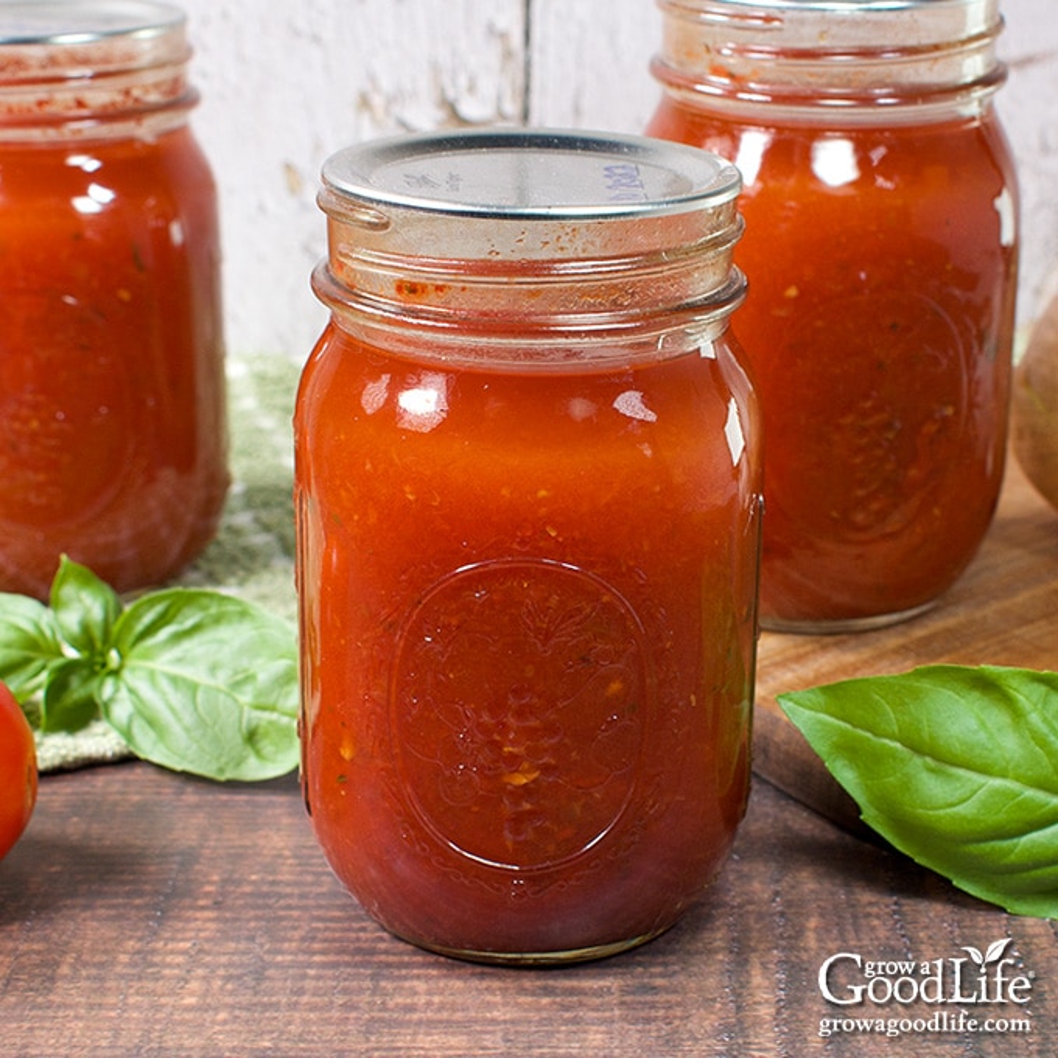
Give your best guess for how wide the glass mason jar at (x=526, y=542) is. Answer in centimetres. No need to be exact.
approximately 7 cm

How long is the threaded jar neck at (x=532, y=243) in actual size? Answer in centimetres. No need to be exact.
approximately 6 cm

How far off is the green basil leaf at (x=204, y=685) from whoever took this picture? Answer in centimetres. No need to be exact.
approximately 52 cm

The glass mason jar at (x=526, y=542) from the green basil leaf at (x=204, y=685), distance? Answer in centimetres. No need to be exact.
approximately 11 cm

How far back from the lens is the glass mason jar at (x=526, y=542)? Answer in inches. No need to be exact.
approximately 17 in

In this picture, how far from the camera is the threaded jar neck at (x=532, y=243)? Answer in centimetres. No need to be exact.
approximately 42 cm

